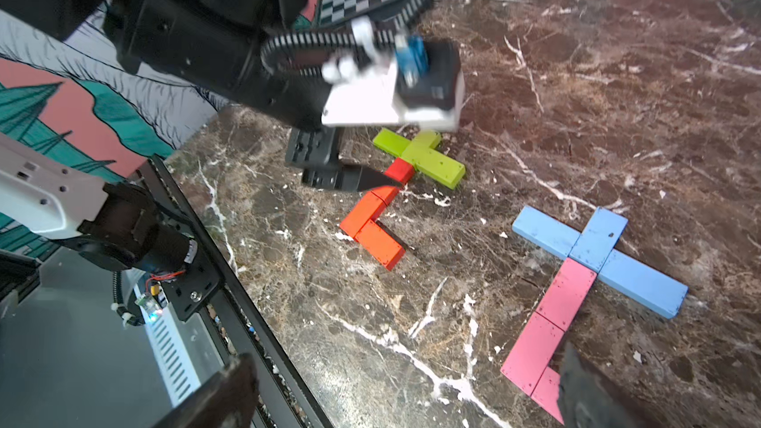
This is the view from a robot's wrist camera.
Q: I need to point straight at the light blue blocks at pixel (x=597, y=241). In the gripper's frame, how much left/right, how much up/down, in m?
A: Right: 0.188 m; down: 0.081 m
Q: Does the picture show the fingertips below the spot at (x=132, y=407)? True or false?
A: False
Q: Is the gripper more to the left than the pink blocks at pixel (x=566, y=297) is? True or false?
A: True
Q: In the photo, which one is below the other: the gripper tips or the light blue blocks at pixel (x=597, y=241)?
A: The gripper tips
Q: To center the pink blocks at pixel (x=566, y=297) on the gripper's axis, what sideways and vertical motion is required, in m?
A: Right: 0.149 m; down: 0.116 m
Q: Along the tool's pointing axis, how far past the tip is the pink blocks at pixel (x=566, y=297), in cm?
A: Roughly 15.0 cm
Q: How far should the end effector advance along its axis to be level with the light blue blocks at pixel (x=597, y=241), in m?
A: Roughly 0.185 m
